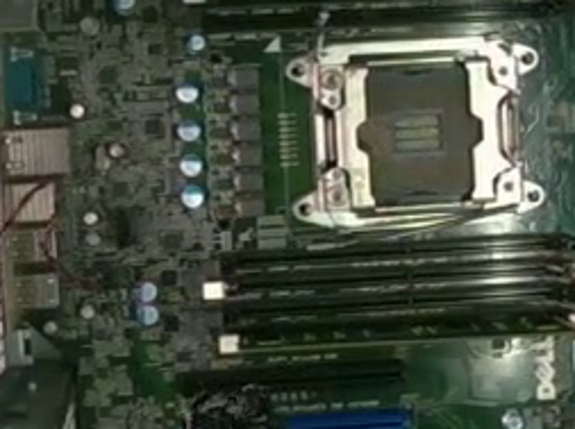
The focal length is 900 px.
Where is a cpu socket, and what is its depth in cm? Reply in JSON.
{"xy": [417, 119], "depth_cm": 36.2}
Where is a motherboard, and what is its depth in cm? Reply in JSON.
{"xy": [403, 171], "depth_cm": 36.2}
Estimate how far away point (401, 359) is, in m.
0.365
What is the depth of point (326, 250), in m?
0.359
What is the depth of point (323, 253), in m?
0.360
